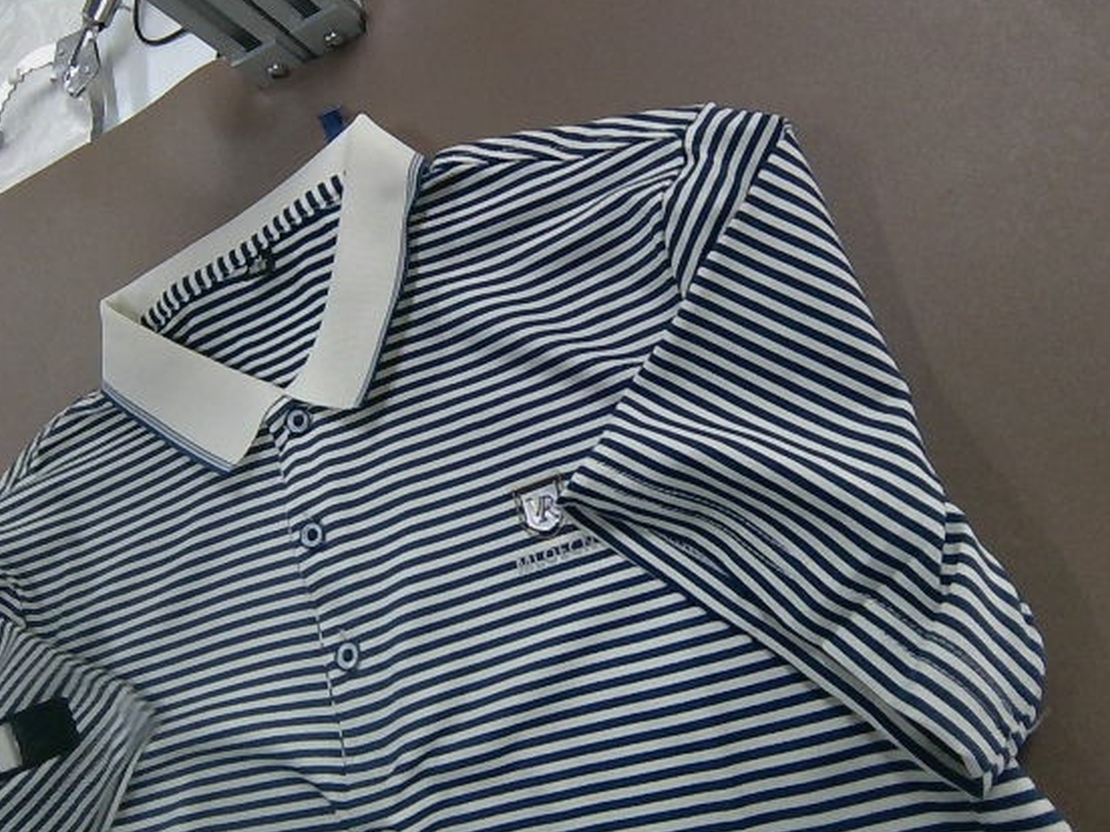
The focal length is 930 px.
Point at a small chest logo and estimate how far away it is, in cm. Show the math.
Pixel: (535, 501)
Edge pixels: (535, 486), (551, 533)
Size in the image = √((551 - 535)² + (533 - 486)²) = 50 px
True size ≈ 1.9 cm
Distance from the camera = focal length × true size / size in the image = 930 × 1.9 / 50 = 35.3 cm
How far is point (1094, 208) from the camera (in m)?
0.29
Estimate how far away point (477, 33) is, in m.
0.40
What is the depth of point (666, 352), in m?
0.33
